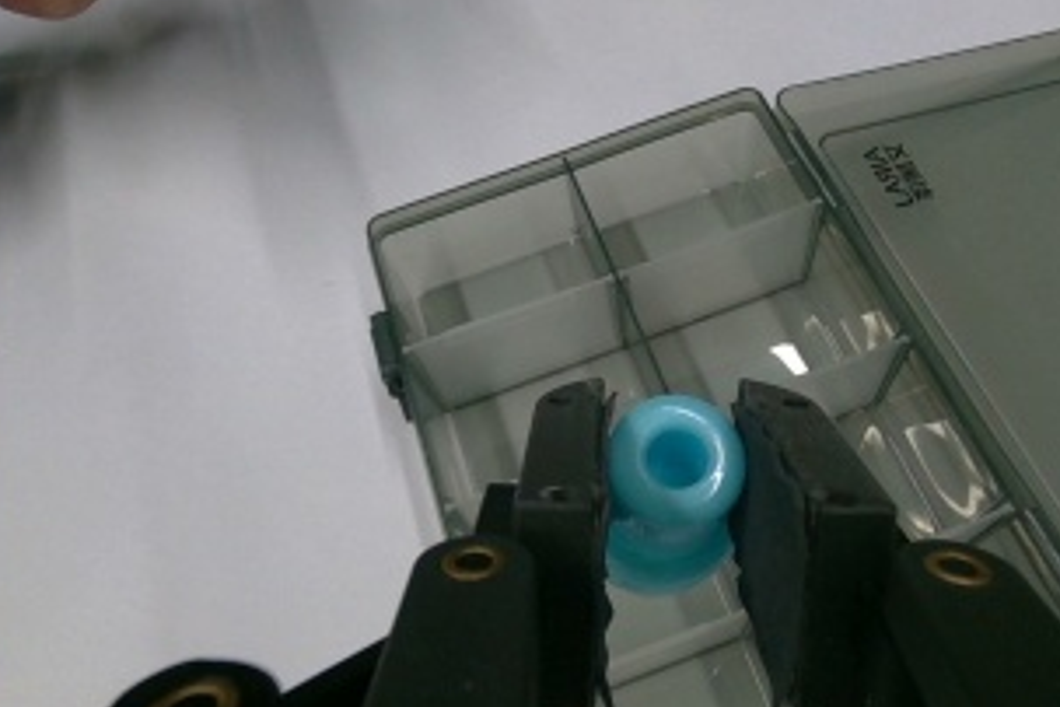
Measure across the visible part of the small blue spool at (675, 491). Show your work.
True size ≈ 2.5 cm
Edge pixels: (672, 590), (678, 398)
Size in the image = √((678 - 672)² + (590 - 398)²) = 192 px
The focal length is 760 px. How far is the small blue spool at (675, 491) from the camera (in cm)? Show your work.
Depth = focal length · true size / size in the image = 760 · 2.5 / 192 = 9.9 cm
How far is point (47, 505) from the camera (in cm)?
25.0
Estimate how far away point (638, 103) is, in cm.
29.8
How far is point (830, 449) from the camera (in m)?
0.084
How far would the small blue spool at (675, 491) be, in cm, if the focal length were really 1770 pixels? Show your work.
Depth = focal length · true size / size in the image = 1770 · 2.5 / 192 = 23.0 cm
